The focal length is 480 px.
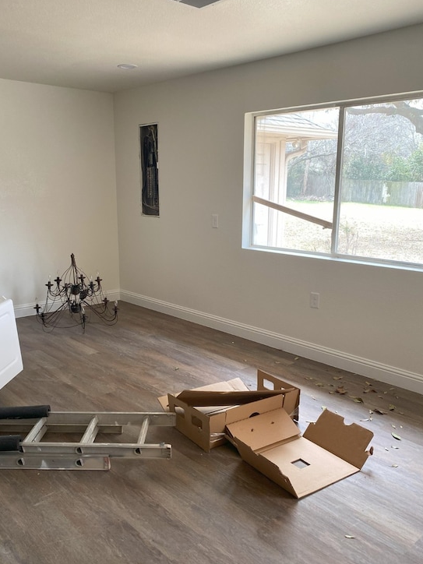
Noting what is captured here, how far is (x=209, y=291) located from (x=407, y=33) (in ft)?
8.97

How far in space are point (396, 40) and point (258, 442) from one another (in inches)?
106

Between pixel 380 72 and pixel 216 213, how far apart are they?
6.23 feet

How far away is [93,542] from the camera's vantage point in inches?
75.8

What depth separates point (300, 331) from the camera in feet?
13.3

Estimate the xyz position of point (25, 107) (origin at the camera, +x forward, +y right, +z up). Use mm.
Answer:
(4882, -1915, 1789)

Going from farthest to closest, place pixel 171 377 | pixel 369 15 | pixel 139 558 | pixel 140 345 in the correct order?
pixel 140 345
pixel 171 377
pixel 369 15
pixel 139 558

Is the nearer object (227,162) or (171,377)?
(171,377)

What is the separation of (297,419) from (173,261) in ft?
8.86

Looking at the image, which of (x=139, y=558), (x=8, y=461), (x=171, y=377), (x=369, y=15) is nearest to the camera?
(x=139, y=558)

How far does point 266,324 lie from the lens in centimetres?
432

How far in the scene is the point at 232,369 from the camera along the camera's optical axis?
3.72m

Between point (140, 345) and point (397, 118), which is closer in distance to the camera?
point (397, 118)

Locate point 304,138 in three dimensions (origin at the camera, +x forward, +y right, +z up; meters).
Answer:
(3.92, 0.76, 1.17)

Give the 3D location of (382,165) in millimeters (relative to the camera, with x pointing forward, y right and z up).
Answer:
(3451, 1226, 837)

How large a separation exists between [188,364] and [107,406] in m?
0.91

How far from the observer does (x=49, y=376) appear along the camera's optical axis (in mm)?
3572

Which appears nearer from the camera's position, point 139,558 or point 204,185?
point 139,558

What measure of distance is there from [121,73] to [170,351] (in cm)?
263

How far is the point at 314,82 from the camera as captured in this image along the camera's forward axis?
366 centimetres

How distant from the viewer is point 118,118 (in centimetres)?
556

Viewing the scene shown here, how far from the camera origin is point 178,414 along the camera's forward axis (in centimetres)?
278

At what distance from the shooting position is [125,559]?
1842 mm
